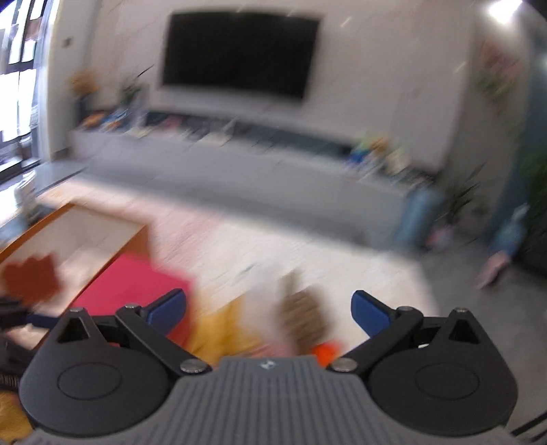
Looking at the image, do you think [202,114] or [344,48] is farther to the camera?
[202,114]

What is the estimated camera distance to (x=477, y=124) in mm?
1415

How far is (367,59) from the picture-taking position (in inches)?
56.29

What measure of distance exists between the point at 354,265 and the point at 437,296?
3.090 ft

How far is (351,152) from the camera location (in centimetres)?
180.1

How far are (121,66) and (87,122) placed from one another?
2.026 ft

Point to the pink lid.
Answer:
(130, 284)

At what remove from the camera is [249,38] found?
142.6 cm

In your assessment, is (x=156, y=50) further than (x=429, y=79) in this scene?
Yes

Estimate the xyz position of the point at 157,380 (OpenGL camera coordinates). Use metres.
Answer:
(-0.026, -0.035, -0.047)

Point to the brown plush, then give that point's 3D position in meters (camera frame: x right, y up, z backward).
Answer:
[304,314], at (0.041, -0.107, -0.311)

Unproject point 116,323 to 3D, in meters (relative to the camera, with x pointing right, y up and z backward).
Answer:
(-0.055, -0.034, -0.075)

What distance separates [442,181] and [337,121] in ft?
3.239

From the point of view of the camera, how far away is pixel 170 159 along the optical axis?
6.012ft

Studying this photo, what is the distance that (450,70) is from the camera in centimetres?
128.6

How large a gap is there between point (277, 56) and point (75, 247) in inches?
65.69

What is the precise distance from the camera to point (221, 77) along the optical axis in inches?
63.18

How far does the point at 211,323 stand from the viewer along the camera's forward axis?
1.133 ft

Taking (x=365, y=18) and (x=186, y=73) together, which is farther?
(x=186, y=73)

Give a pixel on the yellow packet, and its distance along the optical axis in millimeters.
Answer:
[229,328], 320 millimeters
